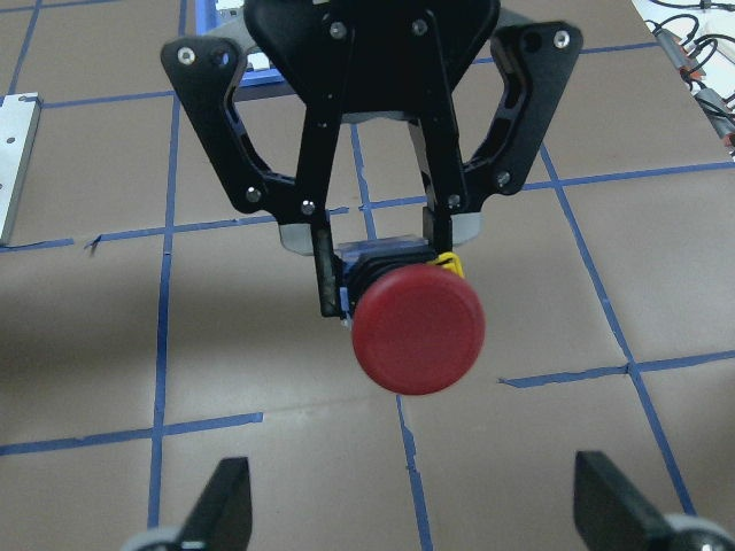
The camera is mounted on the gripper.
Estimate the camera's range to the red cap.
18.2 cm
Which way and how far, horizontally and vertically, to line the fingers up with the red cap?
right: 0.5 cm / up: 4.1 cm
